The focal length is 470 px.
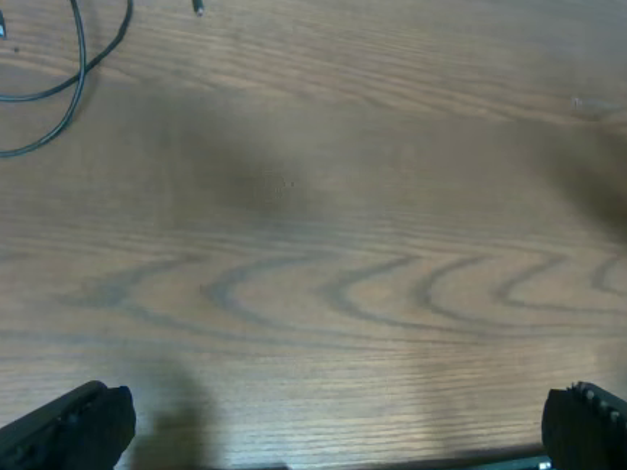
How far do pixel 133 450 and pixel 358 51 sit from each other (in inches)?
18.75

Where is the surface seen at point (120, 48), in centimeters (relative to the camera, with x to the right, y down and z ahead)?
(-19.5, -19.0, 49.3)

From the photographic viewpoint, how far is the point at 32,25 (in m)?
0.479

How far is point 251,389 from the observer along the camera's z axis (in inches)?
16.46

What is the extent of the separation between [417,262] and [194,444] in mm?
274

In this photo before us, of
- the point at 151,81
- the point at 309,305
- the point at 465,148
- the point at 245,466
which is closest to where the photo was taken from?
the point at 245,466

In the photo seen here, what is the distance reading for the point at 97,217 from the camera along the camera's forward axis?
1.428 feet

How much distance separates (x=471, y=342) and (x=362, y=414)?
5.48 inches

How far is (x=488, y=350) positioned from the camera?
1.577 ft

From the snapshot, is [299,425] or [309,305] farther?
[309,305]

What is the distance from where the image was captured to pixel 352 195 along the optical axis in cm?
50.1

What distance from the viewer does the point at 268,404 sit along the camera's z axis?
41.8 centimetres

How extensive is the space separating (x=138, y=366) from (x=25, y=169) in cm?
20.4

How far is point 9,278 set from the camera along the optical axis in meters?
0.404

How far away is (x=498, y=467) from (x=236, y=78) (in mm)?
472

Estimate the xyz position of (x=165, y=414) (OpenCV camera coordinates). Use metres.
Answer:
(-0.123, 0.150, 0.398)

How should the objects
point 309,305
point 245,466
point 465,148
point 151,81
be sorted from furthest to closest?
point 465,148 → point 151,81 → point 309,305 → point 245,466

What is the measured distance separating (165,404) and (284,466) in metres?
0.115

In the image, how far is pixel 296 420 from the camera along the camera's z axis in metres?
0.419

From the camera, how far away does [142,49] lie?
49.9cm

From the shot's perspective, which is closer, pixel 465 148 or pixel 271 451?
pixel 271 451

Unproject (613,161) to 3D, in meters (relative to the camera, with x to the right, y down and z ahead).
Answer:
(0.403, -0.099, 0.607)

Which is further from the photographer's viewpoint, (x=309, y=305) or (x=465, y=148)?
(x=465, y=148)
